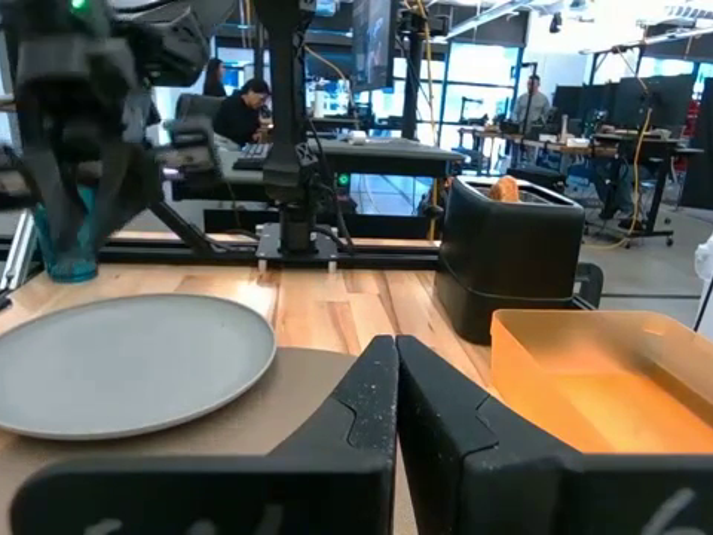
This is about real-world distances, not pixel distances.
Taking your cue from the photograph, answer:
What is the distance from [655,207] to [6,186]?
511.9cm

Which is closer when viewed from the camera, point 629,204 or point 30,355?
point 30,355

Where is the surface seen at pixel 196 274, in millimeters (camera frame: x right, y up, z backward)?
(-238, -10, -707)

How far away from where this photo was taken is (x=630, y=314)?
0.48 metres

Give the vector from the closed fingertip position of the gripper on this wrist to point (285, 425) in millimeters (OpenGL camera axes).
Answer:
(-67, -108, -273)

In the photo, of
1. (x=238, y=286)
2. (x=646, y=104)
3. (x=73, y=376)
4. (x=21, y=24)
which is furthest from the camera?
(x=646, y=104)

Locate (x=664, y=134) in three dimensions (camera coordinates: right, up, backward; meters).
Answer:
(2.763, 1.194, -4.271)

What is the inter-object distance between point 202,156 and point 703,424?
48.6cm

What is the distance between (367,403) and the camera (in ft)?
0.23

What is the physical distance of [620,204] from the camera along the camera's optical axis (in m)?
4.71

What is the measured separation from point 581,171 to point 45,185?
5.58 meters

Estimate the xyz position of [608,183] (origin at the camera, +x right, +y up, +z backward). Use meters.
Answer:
(2.491, 0.832, -4.724)

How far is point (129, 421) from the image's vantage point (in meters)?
0.37

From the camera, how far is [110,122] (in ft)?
1.18

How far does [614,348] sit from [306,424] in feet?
1.67

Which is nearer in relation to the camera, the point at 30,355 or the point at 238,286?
the point at 30,355

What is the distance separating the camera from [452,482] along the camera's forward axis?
0.212ft

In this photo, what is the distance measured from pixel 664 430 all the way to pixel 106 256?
2.430 ft

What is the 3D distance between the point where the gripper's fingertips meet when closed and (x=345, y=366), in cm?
37.9

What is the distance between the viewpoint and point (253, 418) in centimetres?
38.8

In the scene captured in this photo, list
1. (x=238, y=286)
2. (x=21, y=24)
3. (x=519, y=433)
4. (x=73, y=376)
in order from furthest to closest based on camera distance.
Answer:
(x=238, y=286) → (x=73, y=376) → (x=21, y=24) → (x=519, y=433)

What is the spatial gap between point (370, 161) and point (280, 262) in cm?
54.7

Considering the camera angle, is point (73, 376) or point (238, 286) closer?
point (73, 376)

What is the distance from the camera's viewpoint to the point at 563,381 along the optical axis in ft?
1.56

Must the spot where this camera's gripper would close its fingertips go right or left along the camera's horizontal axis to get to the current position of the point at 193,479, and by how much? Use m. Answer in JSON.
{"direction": "left", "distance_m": 0.021}

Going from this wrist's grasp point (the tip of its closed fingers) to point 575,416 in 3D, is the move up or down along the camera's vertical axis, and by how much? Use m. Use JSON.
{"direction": "down", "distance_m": 0.082}

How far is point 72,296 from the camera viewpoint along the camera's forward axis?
23.78 inches
